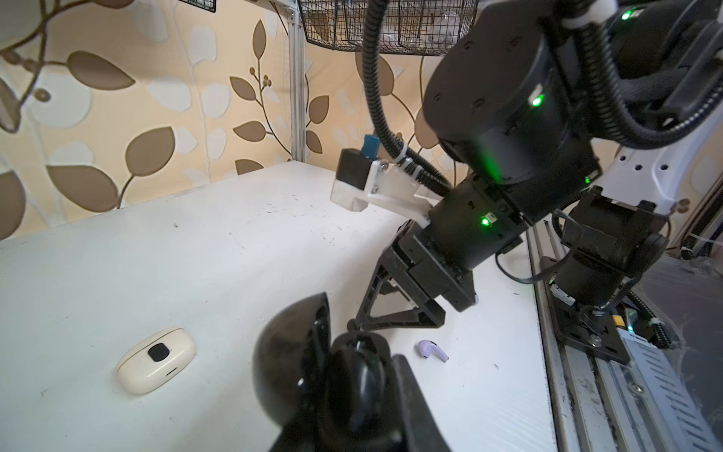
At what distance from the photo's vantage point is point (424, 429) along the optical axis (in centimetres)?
6.2

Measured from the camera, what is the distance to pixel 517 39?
0.11 m

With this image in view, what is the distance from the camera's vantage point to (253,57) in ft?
2.19

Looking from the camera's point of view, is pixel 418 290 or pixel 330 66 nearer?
pixel 418 290

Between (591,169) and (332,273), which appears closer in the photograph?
(591,169)

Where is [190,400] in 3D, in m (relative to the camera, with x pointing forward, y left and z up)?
(0.215, 0.146, -0.140)

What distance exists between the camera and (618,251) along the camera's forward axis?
281 mm

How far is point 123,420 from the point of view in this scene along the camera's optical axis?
0.652 ft

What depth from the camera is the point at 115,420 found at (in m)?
0.20

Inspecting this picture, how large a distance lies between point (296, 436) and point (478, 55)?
157 mm

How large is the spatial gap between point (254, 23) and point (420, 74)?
0.44 meters

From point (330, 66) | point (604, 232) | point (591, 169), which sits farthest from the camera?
point (330, 66)

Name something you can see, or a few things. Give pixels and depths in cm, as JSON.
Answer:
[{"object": "black charging case", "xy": [313, 352], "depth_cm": 6.6}, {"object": "lavender earbud", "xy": [430, 347], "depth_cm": 27.1}]

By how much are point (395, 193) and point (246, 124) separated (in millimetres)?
641

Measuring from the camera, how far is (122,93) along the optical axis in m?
0.46

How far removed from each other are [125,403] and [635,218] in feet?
1.68

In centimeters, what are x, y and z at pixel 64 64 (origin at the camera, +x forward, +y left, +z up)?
(39.3, 46.4, 23.5)

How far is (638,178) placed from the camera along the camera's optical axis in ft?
0.87
